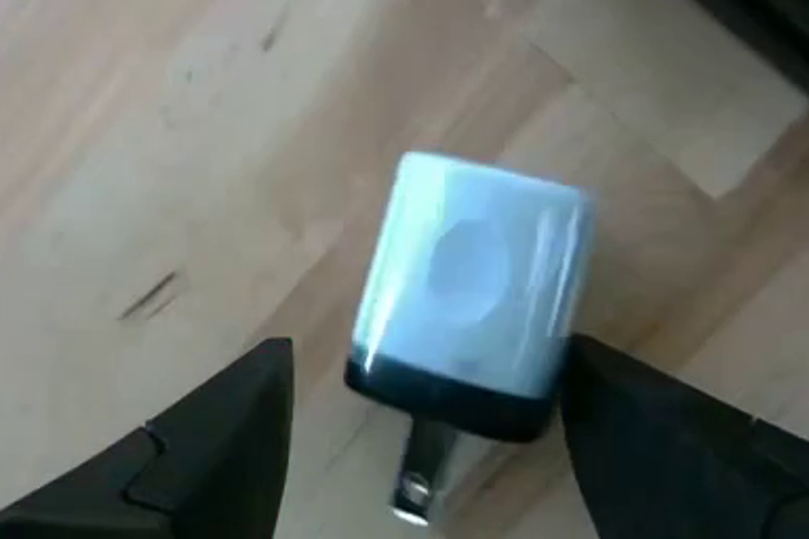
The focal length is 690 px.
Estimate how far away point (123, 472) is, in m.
0.064
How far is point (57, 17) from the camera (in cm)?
12.2
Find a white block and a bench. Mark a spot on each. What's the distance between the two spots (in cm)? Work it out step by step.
White block: at (470, 304), depth: about 8.9 cm
Bench: at (20, 133), depth: about 12.4 cm
Offset across the image: about 8.2 cm
Depth offset = 12.4 - 8.9 = 3.5 cm
Total distance = sqrt(offset across the image^2 + depth offset^2) = sqrt(8.2^2 + 3.5^2) = 8.9 cm
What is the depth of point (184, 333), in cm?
12.3
